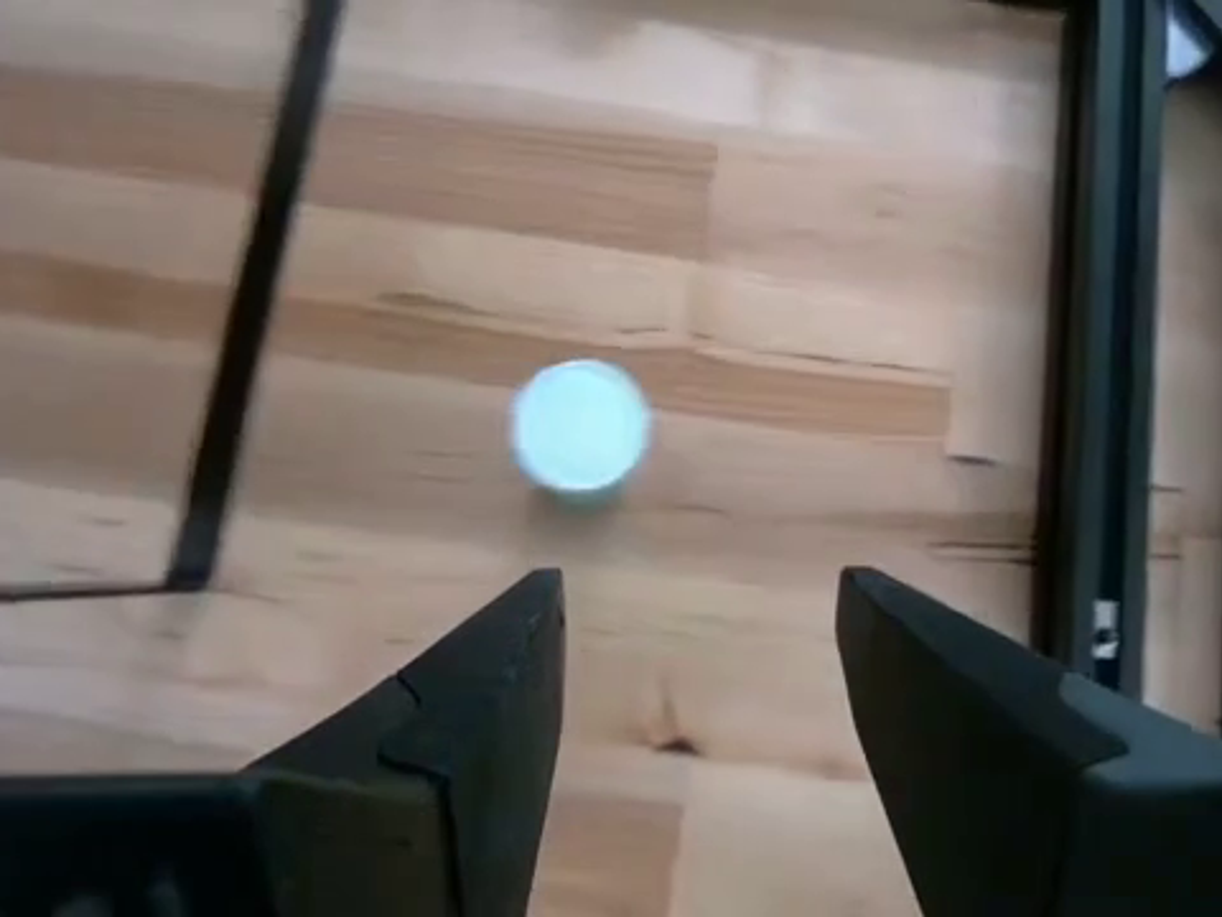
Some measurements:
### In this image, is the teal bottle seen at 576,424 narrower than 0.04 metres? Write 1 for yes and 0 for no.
1

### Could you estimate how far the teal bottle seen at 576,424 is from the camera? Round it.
Maybe 0.16 metres.

